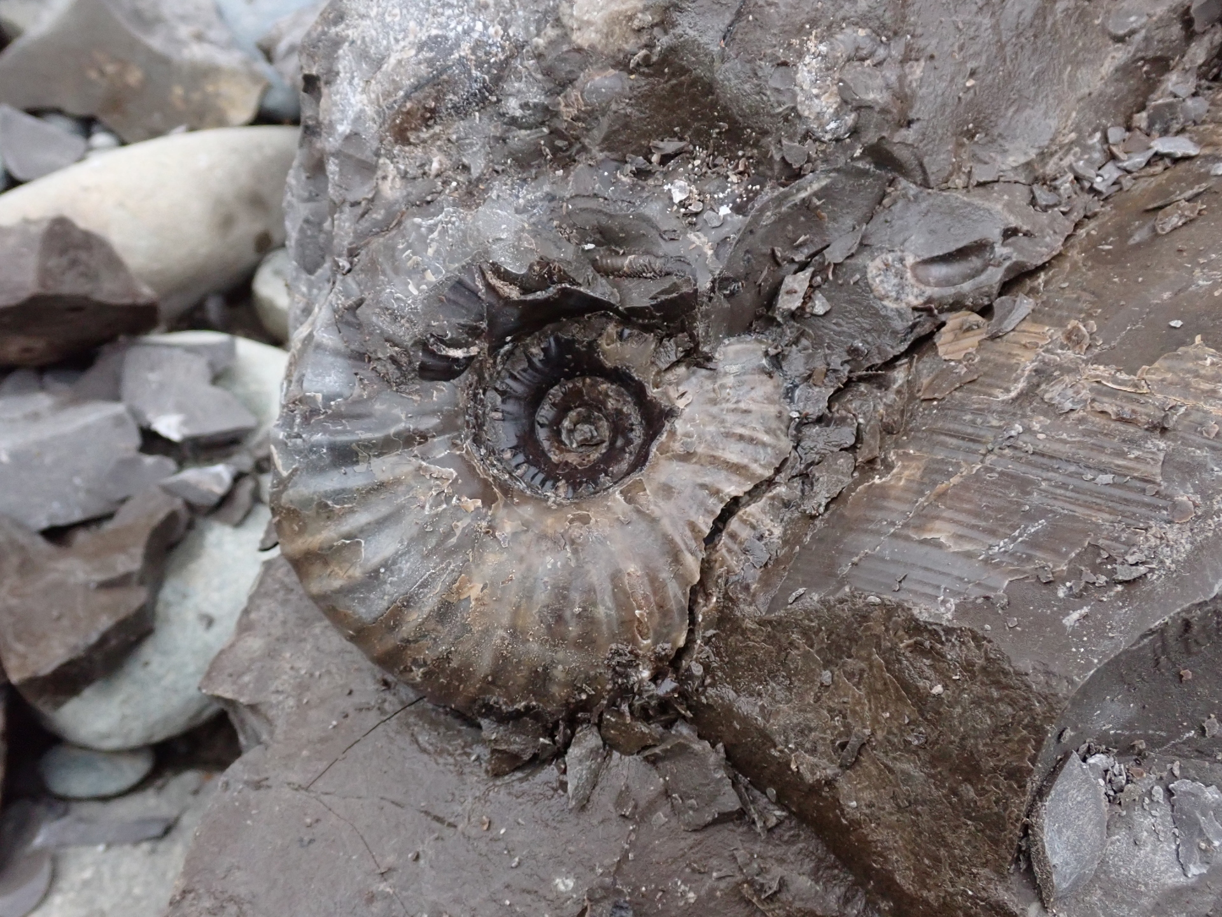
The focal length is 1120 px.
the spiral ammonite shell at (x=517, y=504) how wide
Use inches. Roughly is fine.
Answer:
3 inches
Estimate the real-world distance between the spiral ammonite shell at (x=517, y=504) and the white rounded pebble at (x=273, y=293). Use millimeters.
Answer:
114 millimeters
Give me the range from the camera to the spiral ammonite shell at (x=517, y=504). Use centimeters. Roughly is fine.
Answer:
15 centimeters
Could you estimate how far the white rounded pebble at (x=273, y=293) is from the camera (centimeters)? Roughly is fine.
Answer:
24 centimeters
